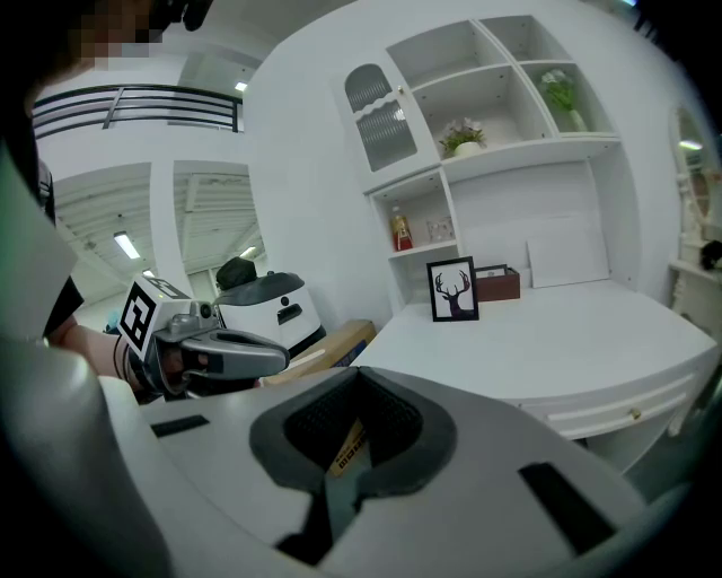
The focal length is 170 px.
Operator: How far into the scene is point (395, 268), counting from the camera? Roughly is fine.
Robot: Around 28 in.
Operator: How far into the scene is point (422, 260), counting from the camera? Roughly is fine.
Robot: Around 32 in.
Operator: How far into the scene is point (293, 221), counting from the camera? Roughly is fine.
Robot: Around 48 in.
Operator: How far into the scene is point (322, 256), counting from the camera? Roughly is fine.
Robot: Around 45 in.
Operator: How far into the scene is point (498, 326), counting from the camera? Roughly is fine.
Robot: Around 16 in.
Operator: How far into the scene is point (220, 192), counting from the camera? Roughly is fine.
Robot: Around 76 in.
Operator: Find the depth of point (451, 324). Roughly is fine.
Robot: Around 20 in.
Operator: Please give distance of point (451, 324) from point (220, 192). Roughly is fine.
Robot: Around 125 in.
